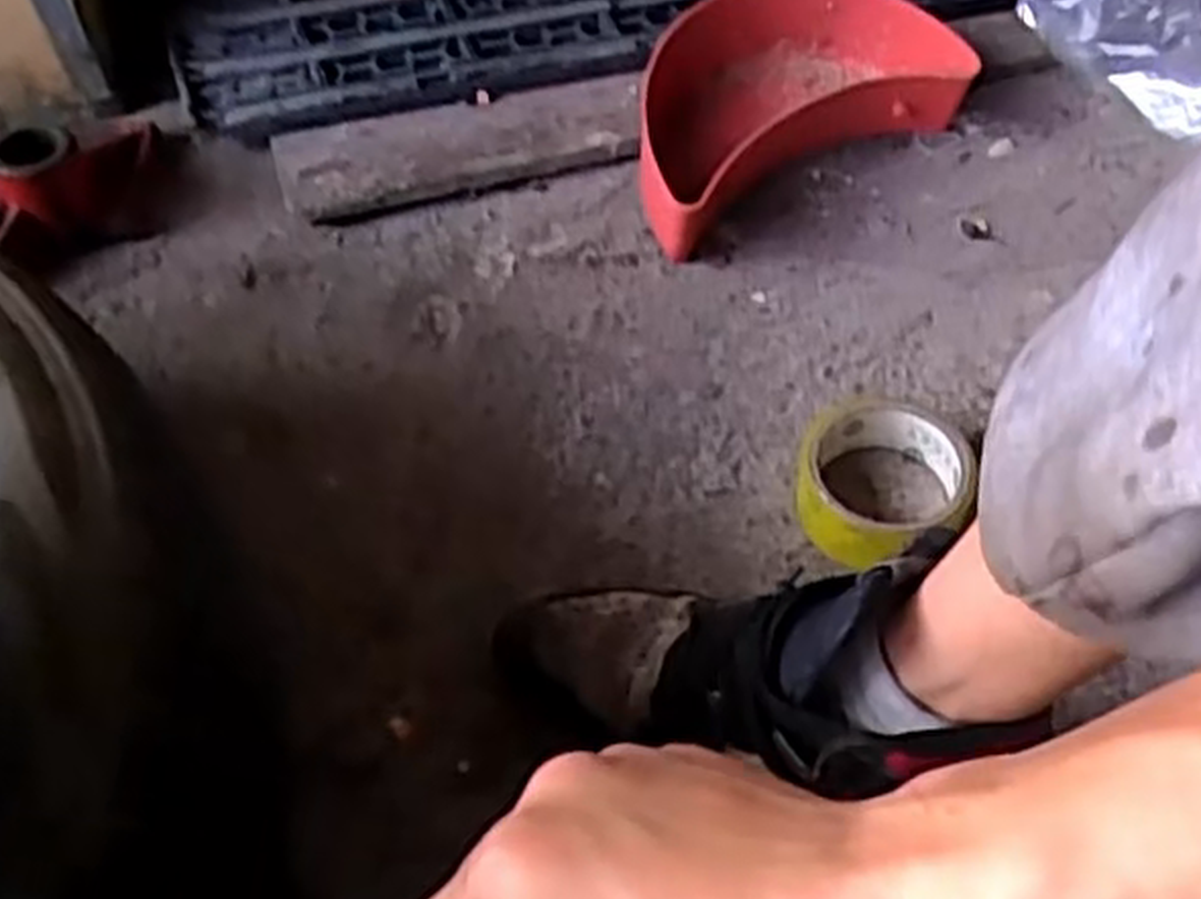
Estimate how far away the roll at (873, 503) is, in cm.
69.6
